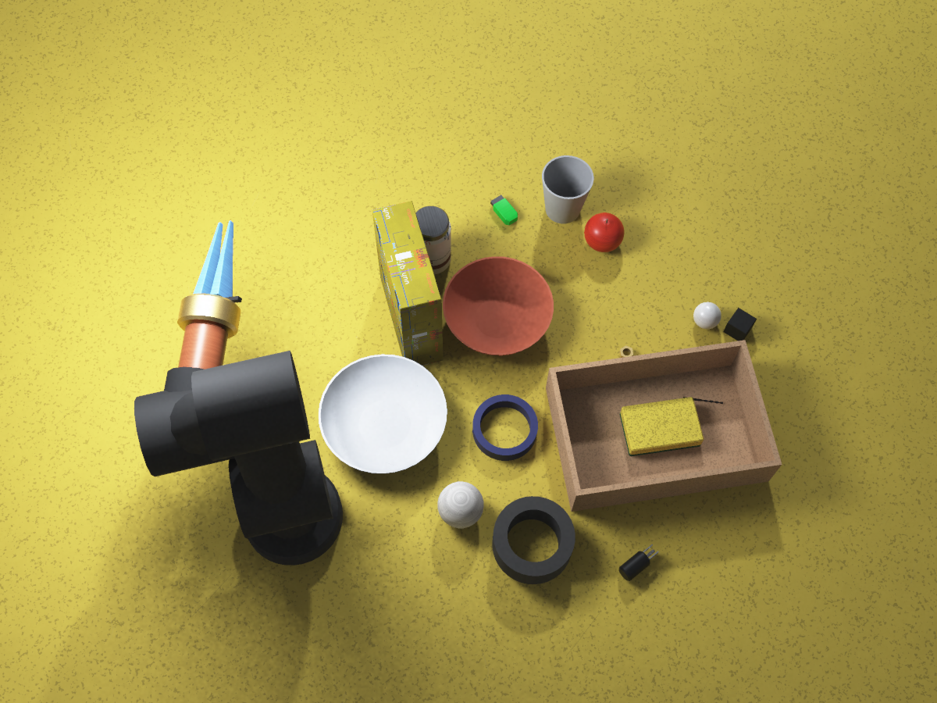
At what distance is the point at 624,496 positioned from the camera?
5.316 ft

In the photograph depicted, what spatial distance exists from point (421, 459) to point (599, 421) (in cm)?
28.3

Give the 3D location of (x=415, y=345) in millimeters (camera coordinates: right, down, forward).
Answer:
(-79, -9, 1676)

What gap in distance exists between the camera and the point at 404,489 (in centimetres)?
166.0

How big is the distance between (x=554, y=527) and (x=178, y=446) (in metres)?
0.543

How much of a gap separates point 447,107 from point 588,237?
0.367 m

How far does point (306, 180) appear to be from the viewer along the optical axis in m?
1.891

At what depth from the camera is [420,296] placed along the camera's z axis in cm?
156.7

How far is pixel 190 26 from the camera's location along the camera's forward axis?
2029 millimetres

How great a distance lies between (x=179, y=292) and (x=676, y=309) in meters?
0.794

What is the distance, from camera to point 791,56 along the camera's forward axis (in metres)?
2.014

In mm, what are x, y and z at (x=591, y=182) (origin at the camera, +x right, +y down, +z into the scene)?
(195, -268, 1783)

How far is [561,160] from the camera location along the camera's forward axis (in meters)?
1.809

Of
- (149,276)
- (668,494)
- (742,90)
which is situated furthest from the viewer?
(742,90)

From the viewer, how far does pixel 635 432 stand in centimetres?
167.1

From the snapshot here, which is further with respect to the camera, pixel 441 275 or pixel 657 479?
pixel 441 275

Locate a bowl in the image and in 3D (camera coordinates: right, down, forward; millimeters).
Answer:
[498,305], at (48, -73, 1788)

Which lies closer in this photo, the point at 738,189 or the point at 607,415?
the point at 607,415
